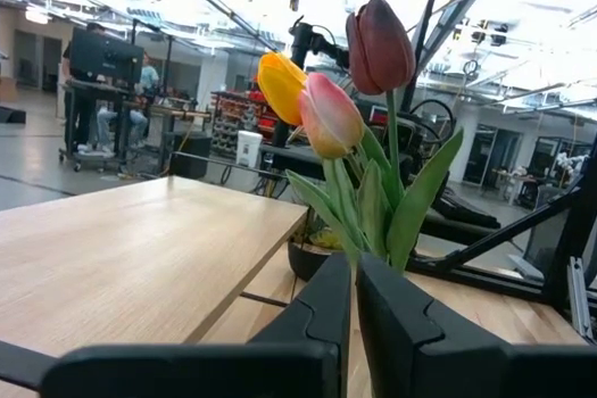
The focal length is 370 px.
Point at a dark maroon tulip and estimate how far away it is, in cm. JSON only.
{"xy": [381, 51], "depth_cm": 17.7}
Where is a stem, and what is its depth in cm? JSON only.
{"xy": [389, 92], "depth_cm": 19.1}
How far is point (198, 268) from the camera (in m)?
0.249
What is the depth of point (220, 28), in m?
4.084
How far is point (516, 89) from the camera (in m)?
4.000
